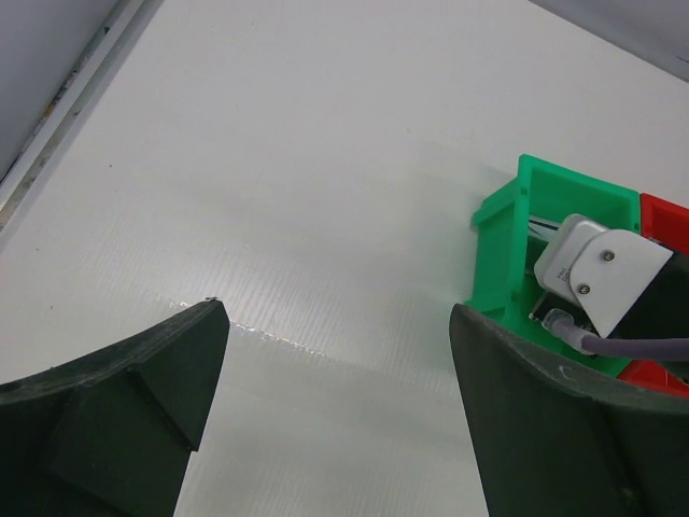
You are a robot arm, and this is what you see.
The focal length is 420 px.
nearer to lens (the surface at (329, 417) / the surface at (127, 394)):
surface at (127, 394)
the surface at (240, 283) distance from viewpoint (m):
0.345
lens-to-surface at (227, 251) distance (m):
0.350
